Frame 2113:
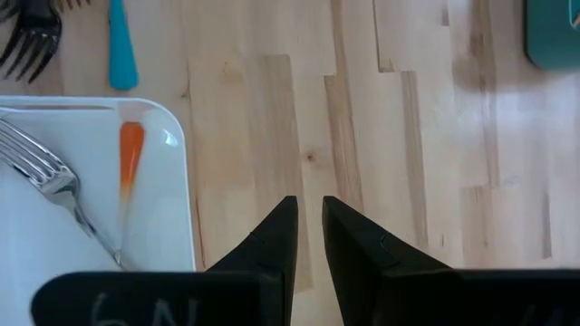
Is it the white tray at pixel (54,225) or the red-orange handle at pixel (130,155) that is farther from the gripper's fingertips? the white tray
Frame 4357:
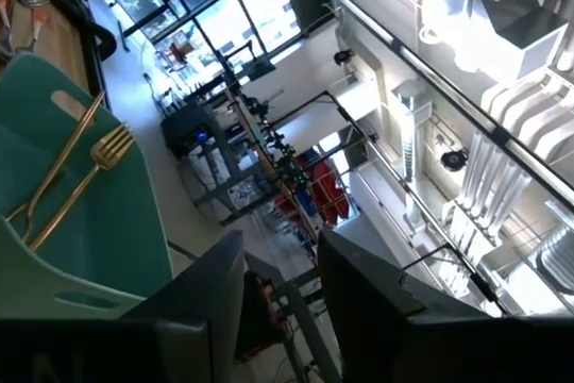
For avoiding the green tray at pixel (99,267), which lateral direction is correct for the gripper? right
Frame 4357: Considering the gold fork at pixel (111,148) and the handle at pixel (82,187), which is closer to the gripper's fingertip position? the handle
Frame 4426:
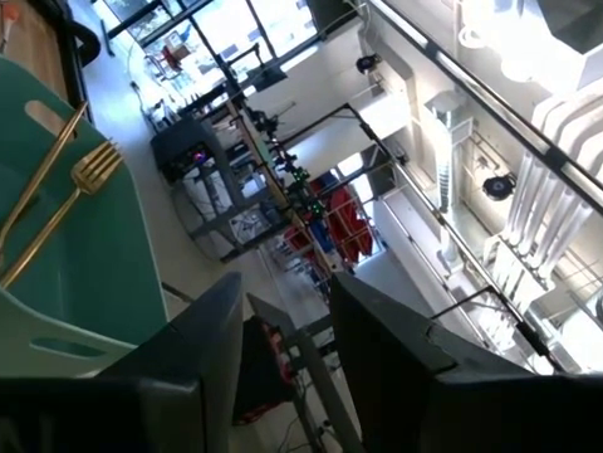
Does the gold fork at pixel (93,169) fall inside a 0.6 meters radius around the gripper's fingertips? yes
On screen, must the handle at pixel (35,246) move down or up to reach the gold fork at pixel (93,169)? up
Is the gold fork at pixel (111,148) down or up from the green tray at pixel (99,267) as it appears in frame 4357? up
